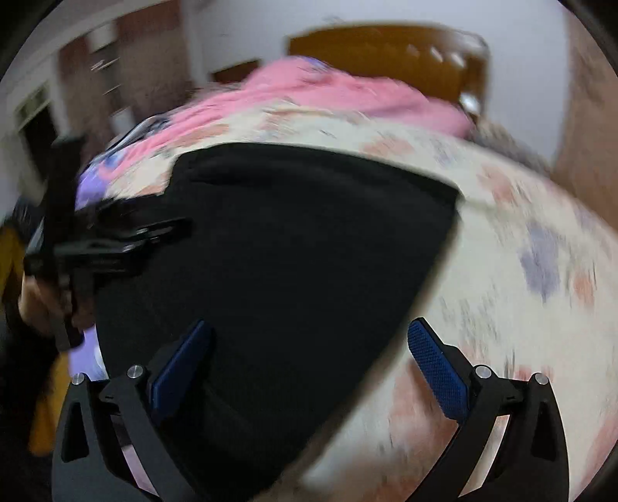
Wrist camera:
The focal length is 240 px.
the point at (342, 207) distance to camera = 15.9cm.
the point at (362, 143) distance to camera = 35.4cm.
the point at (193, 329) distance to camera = 10.1cm.
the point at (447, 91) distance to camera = 104.2cm.
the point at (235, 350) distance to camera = 11.2cm.
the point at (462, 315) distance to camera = 14.5cm.
